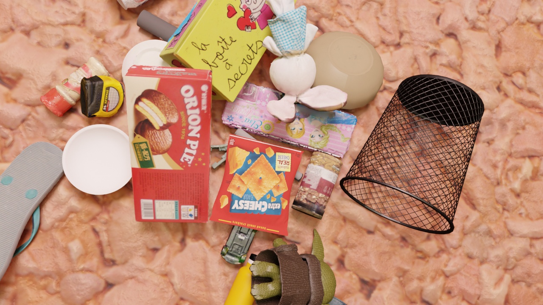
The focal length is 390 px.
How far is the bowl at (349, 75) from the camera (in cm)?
67.8
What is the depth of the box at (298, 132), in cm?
67.4
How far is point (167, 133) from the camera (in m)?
0.550
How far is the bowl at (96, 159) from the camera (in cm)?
62.5
